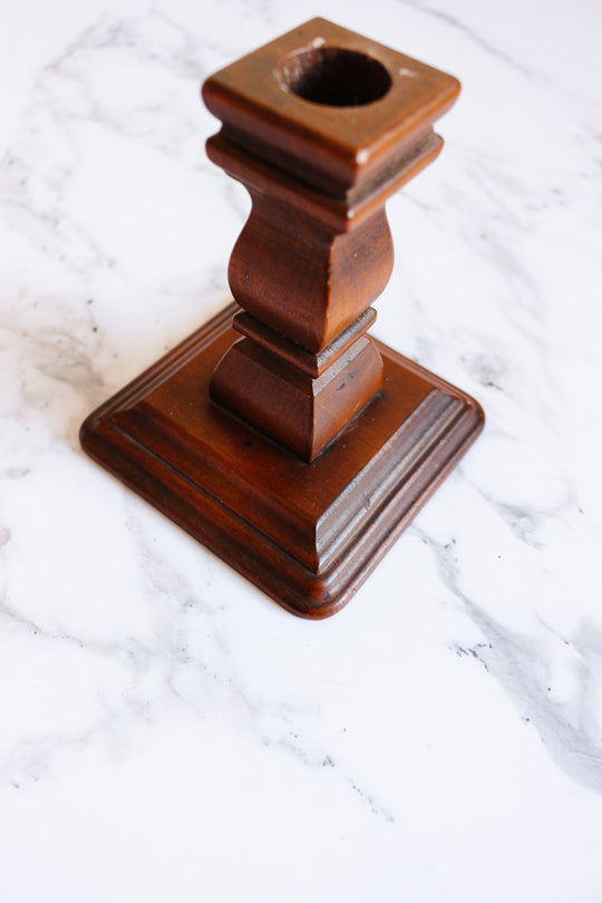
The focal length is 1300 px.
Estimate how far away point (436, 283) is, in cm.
44.8
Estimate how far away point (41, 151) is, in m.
0.473
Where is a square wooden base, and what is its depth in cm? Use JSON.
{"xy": [275, 485], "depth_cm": 35.5}
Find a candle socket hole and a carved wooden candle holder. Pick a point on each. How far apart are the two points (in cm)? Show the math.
Candle socket hole: at (335, 77), depth ≈ 32.7 cm
Carved wooden candle holder: at (300, 340), depth ≈ 33.9 cm
Difference in the image plane ≈ 6.6 cm
Depth difference = 33.9 − 32.7 = 1.2 cm
Distance = √(difference in the image plane² + depth difference²) = √(6.6² + 1.2²) = 6.7 cm
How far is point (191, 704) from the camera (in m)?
0.336
